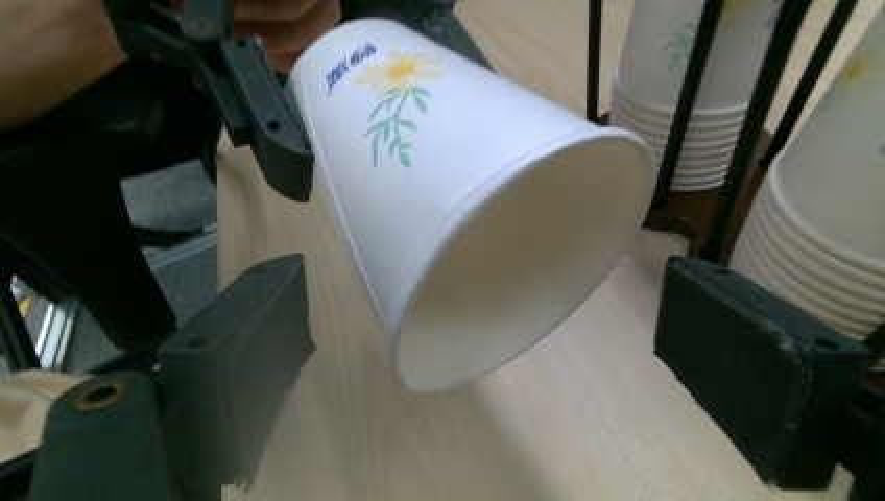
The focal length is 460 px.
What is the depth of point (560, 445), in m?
0.171
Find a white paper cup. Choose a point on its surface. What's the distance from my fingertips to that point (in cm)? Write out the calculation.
Where the fingertips would meet: at (477, 276), depth ≈ 11.2 cm
White paper cup: at (483, 193), depth ≈ 6.0 cm
Ahead = object depth − fingertip depth = 6.0 − 11.2 = -5.2 cm
Right of the fingertips ≈ -0.3 cm
Down from the fingertips ≈ -1.4 cm
Straight-line distance = √(ahead² + right² + down²) = √((-5.2)² + (-0.3)² + (-1.4)²) = 5.4 cm
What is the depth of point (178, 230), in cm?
131.2
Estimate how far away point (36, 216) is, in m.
0.350
